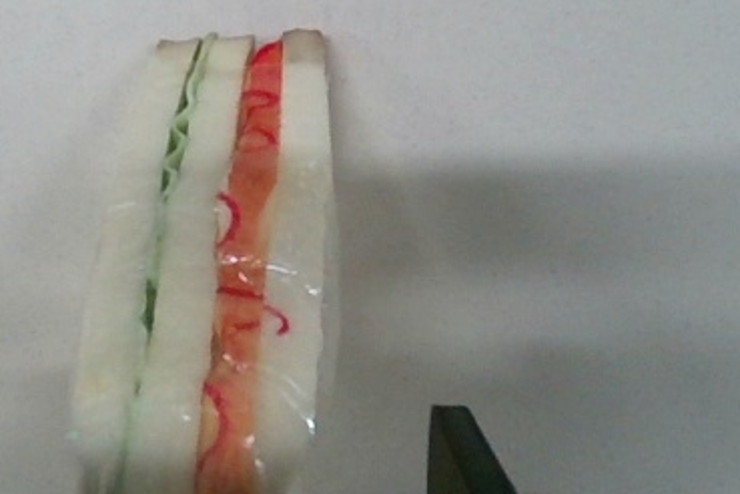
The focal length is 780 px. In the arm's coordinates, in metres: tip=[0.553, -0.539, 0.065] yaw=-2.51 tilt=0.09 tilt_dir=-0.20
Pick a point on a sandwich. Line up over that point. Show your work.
Sandwich: pixel (209, 338)
Spot straight below the gripper: (206, 416)
Offset right in the image ≈ 0.004 m
Offset up in the image ≈ 0.023 m
Image right, in the arm's axes = (cos(yaw), sin(yaw)) = (cos(-2.51), sin(-2.51)) = (-0.807, -0.590)
Image up, in the arm's axes = (-sin(yaw), cos(yaw)) = (0.590, -0.807)
Move = offset right × image right + offset up × image up = 0.004 × (-0.807, -0.590) + 0.023 × (0.590, -0.807) = (0.010, -0.021) m
New position = tip + move = (0.553, -0.539) + (0.010, -0.021) = (0.563, -0.560) m
Distance to move = √(0.010² + (-0.021)²) = 0.023 m
Already lined up (within 0.02 m)? 0.023 ≥ 0.02, so no
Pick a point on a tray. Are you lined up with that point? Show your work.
Tray: pixel (620, 77)
Spot straight below the gripper: (206, 416)
Offset right in the image ≈ 0.107 m
Offset up in the image ≈ 0.070 m
Image right, in the arm's axes = (cos(yaw), sin(yaw)) = (cos(-2.51), sin(-2.51)) = (-0.807, -0.590)
Image up, in the arm's axes = (-sin(yaw), cos(yaw)) = (0.590, -0.807)
Move = offset right × image right + offset up × image up = 0.107 × (-0.807, -0.590) + 0.070 × (0.590, -0.807) = (-0.045, -0.120) m
New position = tip + move = (0.553, -0.539) + (-0.045, -0.120) = (0.508, -0.659) m
Distance to move = √((-0.045)² + (-0.120)²) = 0.128 m
Lined up (within 0.02 m)? 0.128 ≥ 0.02, so no
